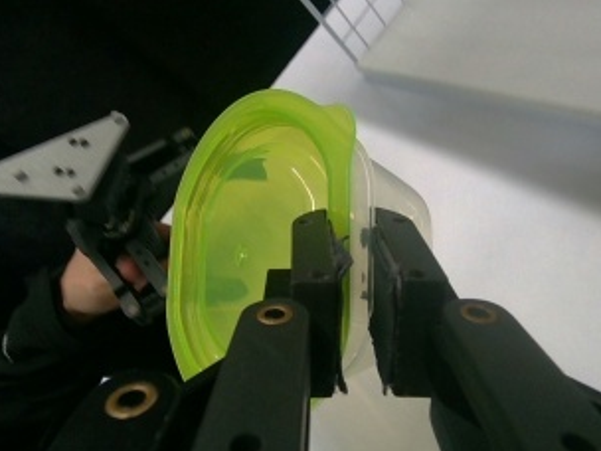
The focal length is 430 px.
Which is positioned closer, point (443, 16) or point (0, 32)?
point (443, 16)

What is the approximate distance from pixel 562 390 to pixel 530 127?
219 mm

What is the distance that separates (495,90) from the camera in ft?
0.81

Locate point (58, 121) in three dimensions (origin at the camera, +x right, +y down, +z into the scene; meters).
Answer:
(-0.595, -0.256, 1.065)

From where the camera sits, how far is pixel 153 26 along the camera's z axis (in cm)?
110.4

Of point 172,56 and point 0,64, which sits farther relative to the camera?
point 172,56

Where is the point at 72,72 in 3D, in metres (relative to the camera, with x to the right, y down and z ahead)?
(-0.555, -0.374, 1.052)

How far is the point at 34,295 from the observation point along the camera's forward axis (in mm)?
358

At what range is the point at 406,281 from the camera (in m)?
0.08

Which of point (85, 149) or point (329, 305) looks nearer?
point (329, 305)

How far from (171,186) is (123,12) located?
968 millimetres

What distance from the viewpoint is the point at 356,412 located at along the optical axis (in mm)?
230

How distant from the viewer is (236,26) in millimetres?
1181

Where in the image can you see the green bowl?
[252, 230]

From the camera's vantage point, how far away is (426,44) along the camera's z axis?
12.28 inches

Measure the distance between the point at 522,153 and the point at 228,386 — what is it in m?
0.23

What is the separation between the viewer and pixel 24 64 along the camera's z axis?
99.6 centimetres

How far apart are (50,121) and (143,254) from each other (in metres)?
0.96
